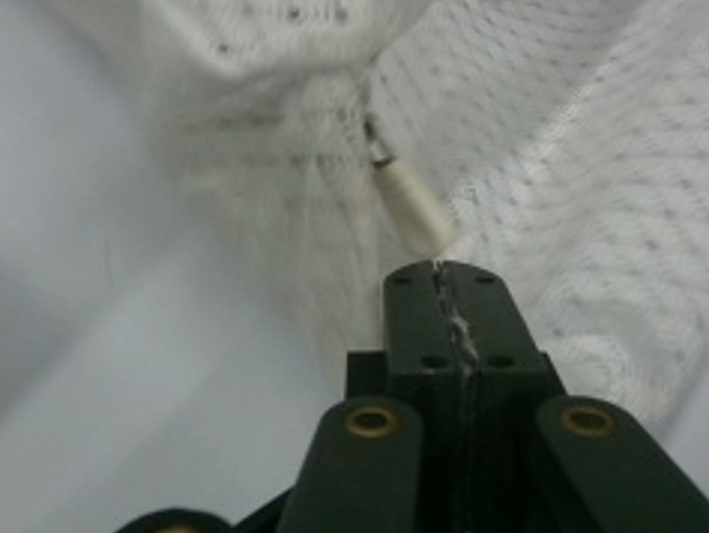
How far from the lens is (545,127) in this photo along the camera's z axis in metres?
0.150

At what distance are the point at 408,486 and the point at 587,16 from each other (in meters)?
0.148

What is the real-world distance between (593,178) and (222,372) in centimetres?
8.8

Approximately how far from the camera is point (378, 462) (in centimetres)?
6.4

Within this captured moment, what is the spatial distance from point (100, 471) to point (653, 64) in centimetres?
15.4

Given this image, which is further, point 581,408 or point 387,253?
point 387,253

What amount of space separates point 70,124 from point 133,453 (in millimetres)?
83

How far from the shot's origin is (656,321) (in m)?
0.110

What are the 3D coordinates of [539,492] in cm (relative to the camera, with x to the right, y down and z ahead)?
(2.1, 2.5, 7.1)

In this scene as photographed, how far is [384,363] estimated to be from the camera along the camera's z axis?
0.282 ft

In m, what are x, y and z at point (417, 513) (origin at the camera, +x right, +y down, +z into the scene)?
(0.006, 0.023, 0.060)

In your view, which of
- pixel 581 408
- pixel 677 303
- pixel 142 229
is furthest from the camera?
pixel 142 229

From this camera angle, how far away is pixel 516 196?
0.451 ft

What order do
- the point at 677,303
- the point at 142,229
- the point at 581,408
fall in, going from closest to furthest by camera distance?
1. the point at 581,408
2. the point at 677,303
3. the point at 142,229

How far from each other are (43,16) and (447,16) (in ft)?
0.352

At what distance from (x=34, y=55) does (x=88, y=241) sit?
2.27 inches

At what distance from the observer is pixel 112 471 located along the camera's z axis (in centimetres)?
13.2

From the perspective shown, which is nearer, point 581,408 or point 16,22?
point 581,408

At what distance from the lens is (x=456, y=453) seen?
79 mm

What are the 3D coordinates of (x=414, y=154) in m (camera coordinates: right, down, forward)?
(0.013, -0.024, 0.140)

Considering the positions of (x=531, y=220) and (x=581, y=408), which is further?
(x=531, y=220)

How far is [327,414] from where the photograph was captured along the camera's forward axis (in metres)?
0.073

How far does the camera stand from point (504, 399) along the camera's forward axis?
0.247 ft
